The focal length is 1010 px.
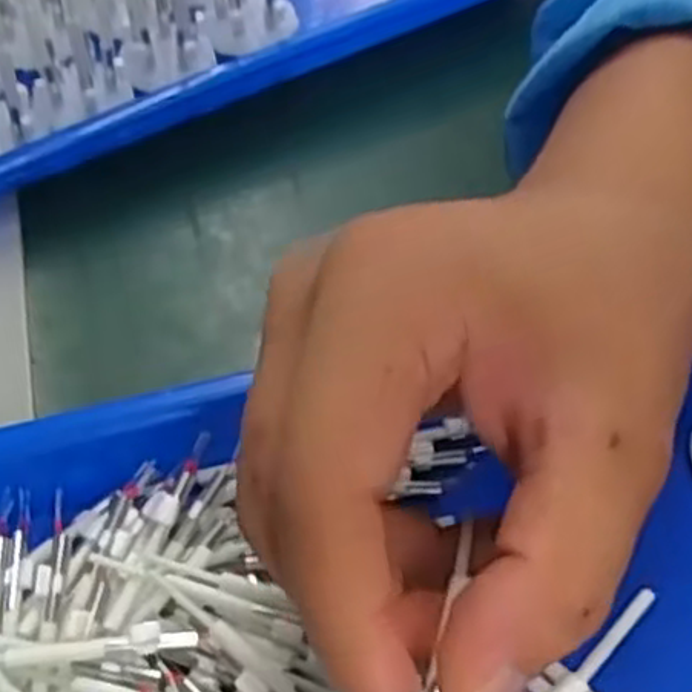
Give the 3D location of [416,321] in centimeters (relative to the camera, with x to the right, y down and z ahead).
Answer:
(1.2, -0.4, 18.1)

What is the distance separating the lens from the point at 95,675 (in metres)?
0.24

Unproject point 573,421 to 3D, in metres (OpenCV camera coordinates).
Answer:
(0.042, 0.014, 0.193)

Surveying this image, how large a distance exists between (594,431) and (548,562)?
0.03m

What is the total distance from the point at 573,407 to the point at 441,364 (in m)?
0.03

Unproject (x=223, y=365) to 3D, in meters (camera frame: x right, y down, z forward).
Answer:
(-0.041, 0.007, 0.328)

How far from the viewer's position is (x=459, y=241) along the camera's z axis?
0.19 meters

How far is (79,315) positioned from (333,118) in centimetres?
13.9

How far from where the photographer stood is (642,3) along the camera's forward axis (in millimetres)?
288

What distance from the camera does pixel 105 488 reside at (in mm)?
285

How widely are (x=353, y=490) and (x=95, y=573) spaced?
0.383 feet

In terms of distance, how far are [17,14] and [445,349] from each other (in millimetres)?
298

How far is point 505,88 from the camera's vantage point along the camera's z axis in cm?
43.1

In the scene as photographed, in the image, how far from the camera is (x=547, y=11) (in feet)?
1.11

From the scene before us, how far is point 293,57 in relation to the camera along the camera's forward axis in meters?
0.39

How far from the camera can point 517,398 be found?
0.20 meters

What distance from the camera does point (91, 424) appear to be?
281mm

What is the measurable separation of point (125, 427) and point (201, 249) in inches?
3.87
